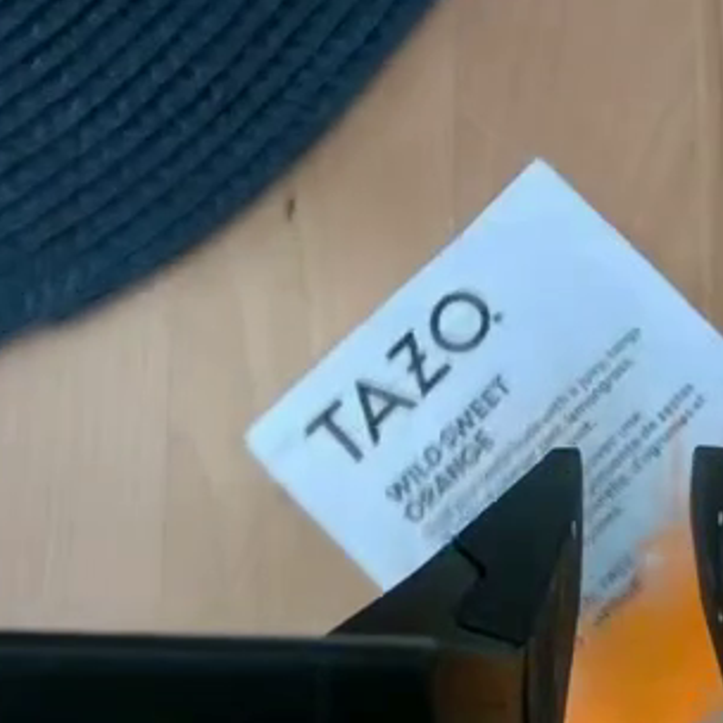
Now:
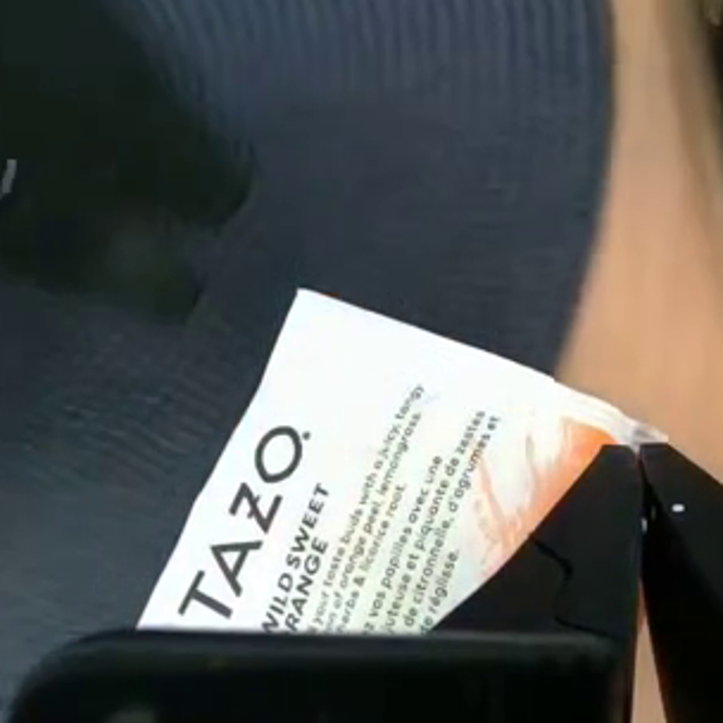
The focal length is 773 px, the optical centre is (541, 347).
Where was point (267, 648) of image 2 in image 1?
on the gripper
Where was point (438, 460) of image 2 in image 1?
moved
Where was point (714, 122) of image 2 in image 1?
out of view
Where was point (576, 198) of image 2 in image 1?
out of view
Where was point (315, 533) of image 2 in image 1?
moved
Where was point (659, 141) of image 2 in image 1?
out of view
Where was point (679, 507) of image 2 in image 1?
on the gripper
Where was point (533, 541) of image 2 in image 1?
on the gripper
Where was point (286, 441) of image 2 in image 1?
moved
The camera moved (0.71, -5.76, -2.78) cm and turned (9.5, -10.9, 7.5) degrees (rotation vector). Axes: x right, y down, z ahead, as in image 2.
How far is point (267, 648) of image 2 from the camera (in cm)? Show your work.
In image 1: it moves with the camera, so can't triangulate
Estimated depth ≈ 3.5 cm
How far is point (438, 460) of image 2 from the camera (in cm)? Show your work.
In image 1: it moved, so can't triangulate
Estimated depth ≈ 12.1 cm
